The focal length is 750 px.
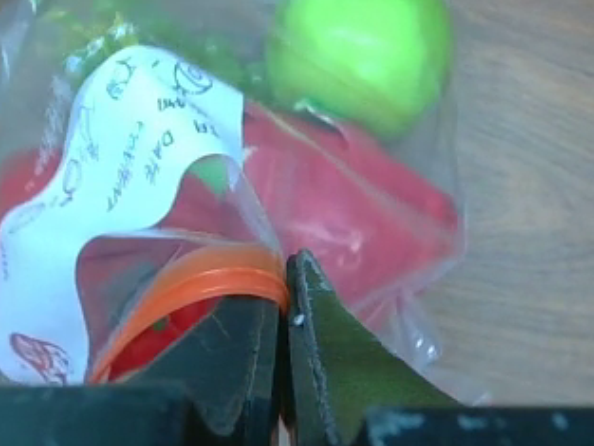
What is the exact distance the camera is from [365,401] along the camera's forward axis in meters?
0.077

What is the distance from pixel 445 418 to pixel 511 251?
1.130 ft

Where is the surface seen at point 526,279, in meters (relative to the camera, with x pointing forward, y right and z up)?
(0.364, 0.111, -0.027)

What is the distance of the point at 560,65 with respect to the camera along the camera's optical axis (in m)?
0.360

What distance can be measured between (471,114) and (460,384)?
131 millimetres

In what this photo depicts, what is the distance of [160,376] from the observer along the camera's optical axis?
86mm

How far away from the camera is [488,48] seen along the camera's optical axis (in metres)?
0.361

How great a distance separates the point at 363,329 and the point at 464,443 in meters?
0.069

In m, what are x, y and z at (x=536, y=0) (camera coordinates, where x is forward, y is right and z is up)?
(0.360, 0.117, 0.109)

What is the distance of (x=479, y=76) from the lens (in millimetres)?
362

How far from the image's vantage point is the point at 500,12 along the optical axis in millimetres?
361

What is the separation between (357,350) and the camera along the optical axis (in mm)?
94

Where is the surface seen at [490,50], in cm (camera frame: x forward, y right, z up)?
(36.1, 9.5, 8.5)

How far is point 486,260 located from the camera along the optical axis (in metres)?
0.365

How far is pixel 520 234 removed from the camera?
1.193 ft
